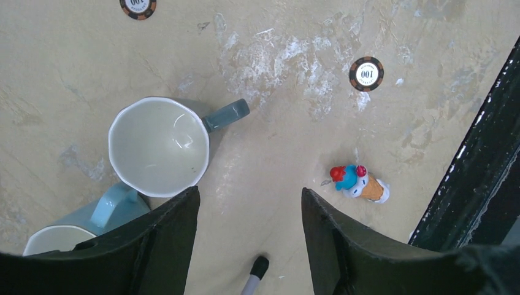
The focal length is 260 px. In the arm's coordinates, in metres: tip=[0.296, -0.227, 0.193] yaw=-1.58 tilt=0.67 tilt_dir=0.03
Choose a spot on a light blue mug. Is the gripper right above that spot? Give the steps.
Light blue mug: at (56, 233)
Where the gripper would land: (261, 145)
Error right in the image ~ -0.174 m
Error up in the image ~ -0.062 m
Image right, in the arm's axes = (cos(yaw), sin(yaw)) = (cos(-1.58), sin(-1.58)) = (-0.009, -1.000)
Image up, in the arm's axes = (-sin(yaw), cos(yaw)) = (1.000, -0.009)
Move = error right * image right + error up * image up = -0.174 * (-0.009, -1.000) + (-0.062) * (1.000, -0.009) = (-0.060, 0.175) m
New position = tip + move = (0.296, -0.227) + (-0.060, 0.175) = (0.236, -0.052) m
Length of the move = sqrt((-0.060)**2 + 0.175**2) = 0.185 m
Lined up (within 0.02 m)? 0.185 >= 0.02, so no
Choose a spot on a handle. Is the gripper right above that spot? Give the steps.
Handle: at (235, 110)
Where the gripper would land: (261, 145)
Error right in the image ~ -0.017 m
Error up in the image ~ 0.044 m
Image right, in the arm's axes = (cos(yaw), sin(yaw)) = (cos(-1.58), sin(-1.58)) = (-0.009, -1.000)
Image up, in the arm's axes = (-sin(yaw), cos(yaw)) = (1.000, -0.009)
Move = error right * image right + error up * image up = -0.017 * (-0.009, -1.000) + 0.044 * (1.000, -0.009) = (0.044, 0.017) m
New position = tip + move = (0.296, -0.227) + (0.044, 0.017) = (0.340, -0.210) m
Length of the move = sqrt(0.044**2 + 0.017**2) = 0.047 m
Lined up (within 0.02 m)? 0.047 >= 0.02, so no
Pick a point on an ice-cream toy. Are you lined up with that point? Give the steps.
Ice-cream toy: at (356, 182)
Where the gripper would land: (261, 145)
Error right in the image ~ 0.110 m
Error up in the image ~ -0.038 m
Image right, in the arm's axes = (cos(yaw), sin(yaw)) = (cos(-1.58), sin(-1.58)) = (-0.009, -1.000)
Image up, in the arm's axes = (-sin(yaw), cos(yaw)) = (1.000, -0.009)
Move = error right * image right + error up * image up = 0.110 * (-0.009, -1.000) + (-0.038) * (1.000, -0.009) = (-0.039, -0.110) m
New position = tip + move = (0.296, -0.227) + (-0.039, -0.110) = (0.257, -0.337) m
Length of the move = sqrt((-0.039)**2 + (-0.110)**2) = 0.117 m
Lined up (within 0.02 m)? 0.117 >= 0.02, so no
